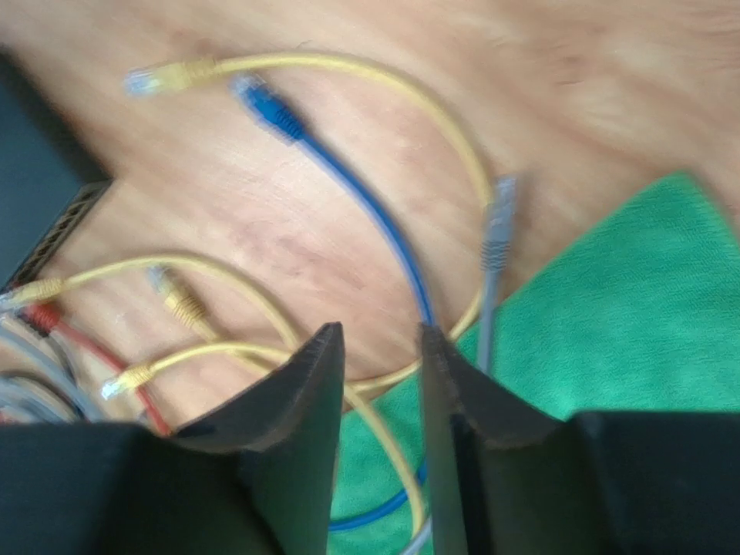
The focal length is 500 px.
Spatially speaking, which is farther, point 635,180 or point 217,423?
point 635,180

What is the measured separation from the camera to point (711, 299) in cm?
21.5

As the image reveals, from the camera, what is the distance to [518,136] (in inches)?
8.83

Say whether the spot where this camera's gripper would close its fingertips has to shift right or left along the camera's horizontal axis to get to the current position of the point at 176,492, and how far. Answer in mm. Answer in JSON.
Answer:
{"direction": "left", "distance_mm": 18}

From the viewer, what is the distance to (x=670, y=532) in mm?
28

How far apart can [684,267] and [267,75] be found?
218 millimetres

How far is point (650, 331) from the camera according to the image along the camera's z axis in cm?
22.8

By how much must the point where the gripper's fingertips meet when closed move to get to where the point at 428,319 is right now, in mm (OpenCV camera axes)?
(29, 6, 113)

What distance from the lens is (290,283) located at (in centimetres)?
28.8

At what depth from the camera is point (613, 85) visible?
0.206m

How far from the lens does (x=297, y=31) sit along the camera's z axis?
24.1cm

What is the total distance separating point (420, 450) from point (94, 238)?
0.247m

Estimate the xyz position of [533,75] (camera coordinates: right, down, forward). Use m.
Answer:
(0.072, -0.088, 0.214)

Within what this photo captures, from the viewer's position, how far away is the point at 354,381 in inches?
11.52

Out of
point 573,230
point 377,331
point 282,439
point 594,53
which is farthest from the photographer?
point 377,331

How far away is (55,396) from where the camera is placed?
1.275ft

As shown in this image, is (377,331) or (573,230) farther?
(377,331)

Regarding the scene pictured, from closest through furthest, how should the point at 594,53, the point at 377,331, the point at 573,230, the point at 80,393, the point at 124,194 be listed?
the point at 594,53 < the point at 573,230 < the point at 377,331 < the point at 124,194 < the point at 80,393

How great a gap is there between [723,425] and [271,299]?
276 mm

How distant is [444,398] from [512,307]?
0.553 feet

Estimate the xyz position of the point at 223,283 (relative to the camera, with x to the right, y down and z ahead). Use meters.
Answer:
(-0.089, 0.003, 0.304)

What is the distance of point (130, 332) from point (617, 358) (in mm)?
301

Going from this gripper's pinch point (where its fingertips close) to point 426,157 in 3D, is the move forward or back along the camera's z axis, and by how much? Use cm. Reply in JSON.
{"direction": "forward", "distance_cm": 9.1}

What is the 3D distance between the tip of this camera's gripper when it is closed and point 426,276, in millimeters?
115

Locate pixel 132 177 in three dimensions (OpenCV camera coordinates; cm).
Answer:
(-14.3, -6.0, 30.0)

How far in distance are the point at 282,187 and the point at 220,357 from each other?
0.124 meters
